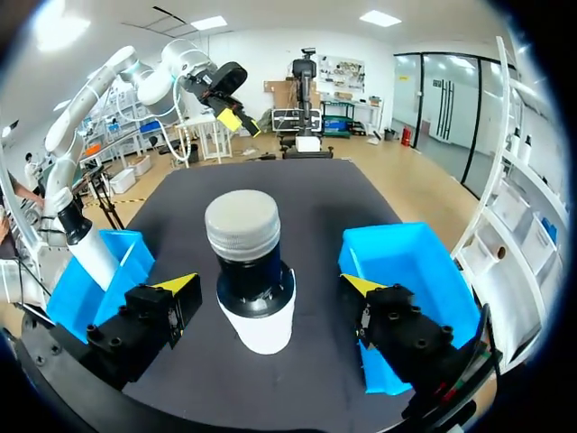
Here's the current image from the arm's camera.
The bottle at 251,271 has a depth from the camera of 10 centimetres.
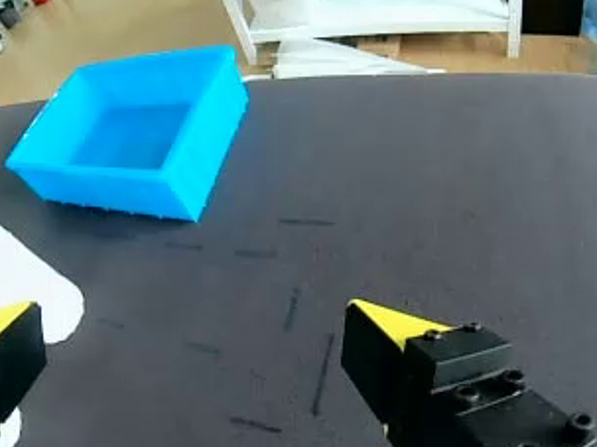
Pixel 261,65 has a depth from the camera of 161 centimetres.
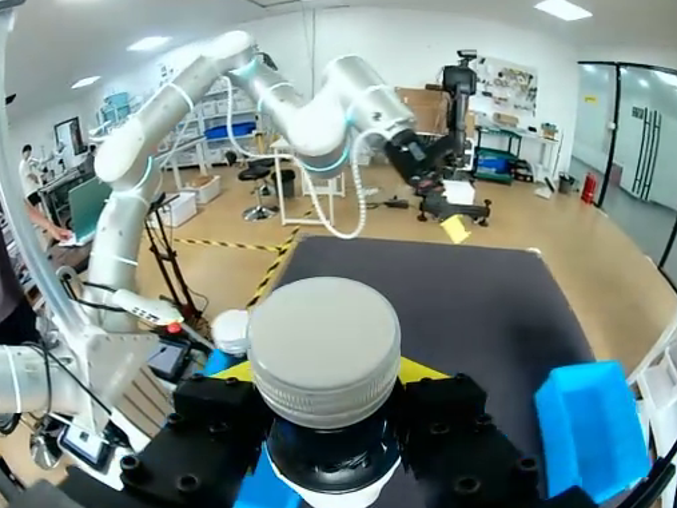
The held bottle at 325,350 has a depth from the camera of 7 centimetres.
